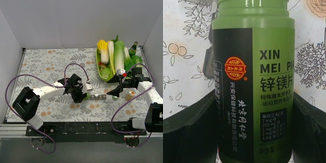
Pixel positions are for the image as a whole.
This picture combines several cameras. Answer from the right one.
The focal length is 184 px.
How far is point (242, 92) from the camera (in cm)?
9.3
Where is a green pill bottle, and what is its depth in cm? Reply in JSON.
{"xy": [251, 74], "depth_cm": 9.1}
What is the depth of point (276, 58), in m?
0.093
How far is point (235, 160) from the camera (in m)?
0.103
